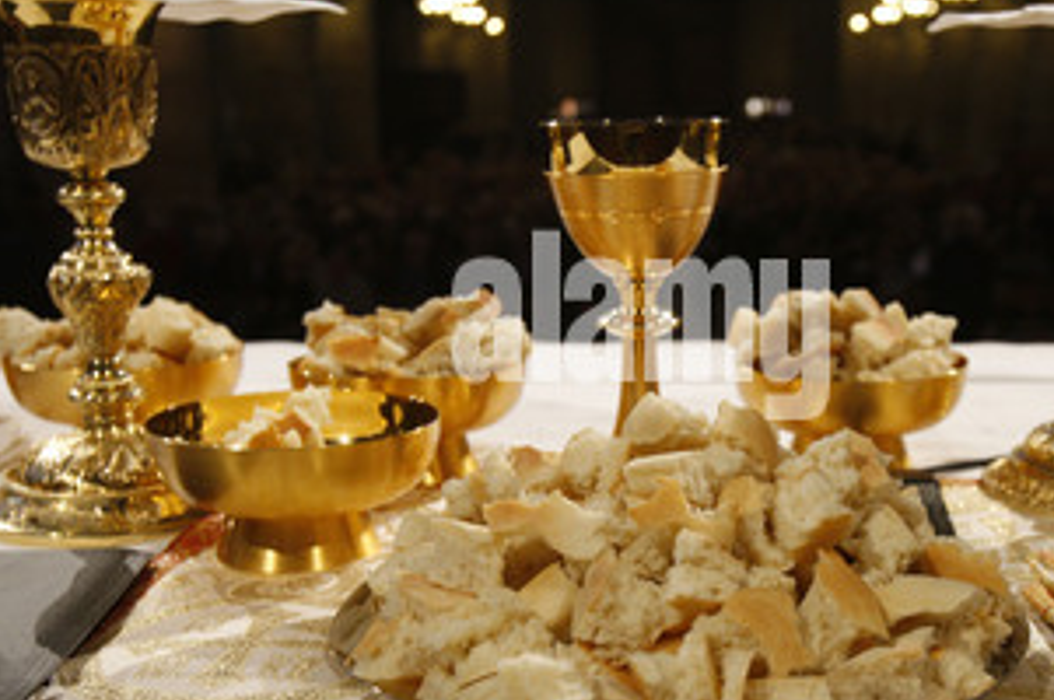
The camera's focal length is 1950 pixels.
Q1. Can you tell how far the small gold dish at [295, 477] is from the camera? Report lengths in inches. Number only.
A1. 39.9

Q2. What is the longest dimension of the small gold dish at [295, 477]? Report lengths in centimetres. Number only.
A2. 13.7

